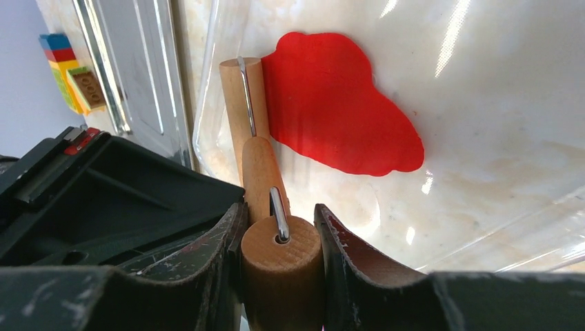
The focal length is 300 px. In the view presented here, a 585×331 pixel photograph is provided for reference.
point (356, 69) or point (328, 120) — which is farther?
point (328, 120)

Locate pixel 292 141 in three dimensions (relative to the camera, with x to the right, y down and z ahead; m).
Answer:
(-0.001, -0.021, 0.234)

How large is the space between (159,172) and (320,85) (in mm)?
112

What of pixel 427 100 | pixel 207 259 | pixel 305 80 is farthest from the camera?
pixel 305 80

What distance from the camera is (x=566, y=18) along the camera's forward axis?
0.109 metres

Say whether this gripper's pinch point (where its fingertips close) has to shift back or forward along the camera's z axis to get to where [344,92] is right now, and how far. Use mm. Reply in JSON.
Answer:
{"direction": "forward", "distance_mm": 36}

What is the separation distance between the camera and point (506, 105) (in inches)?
5.21

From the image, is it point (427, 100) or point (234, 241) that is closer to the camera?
point (234, 241)

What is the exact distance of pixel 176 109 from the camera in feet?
1.147

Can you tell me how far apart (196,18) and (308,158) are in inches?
6.12

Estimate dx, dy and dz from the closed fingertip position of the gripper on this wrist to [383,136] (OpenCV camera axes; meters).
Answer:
(0.059, -0.039, 0.030)

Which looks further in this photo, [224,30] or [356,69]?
[224,30]

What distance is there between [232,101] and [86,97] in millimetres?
447

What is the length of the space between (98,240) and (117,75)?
380 mm

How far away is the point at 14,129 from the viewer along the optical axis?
0.660 metres

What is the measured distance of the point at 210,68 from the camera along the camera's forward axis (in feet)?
0.897

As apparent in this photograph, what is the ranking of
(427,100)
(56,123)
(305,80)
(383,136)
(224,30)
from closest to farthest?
(427,100) → (383,136) → (305,80) → (224,30) → (56,123)

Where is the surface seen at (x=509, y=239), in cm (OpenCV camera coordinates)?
(11.5, 3.8, 15.6)

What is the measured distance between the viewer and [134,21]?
13.05 inches

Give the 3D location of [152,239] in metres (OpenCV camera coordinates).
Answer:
(-0.069, 0.036, 0.147)

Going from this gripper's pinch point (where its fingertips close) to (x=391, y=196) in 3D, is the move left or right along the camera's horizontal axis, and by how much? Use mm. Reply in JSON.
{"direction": "right", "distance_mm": 69}

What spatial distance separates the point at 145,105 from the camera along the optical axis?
41.0 centimetres

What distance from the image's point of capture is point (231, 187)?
165 millimetres

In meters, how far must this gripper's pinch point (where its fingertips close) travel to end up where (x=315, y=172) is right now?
0.091

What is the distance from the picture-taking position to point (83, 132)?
16.2 centimetres

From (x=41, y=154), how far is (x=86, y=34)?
37.7cm

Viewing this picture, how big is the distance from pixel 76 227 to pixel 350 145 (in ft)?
0.528
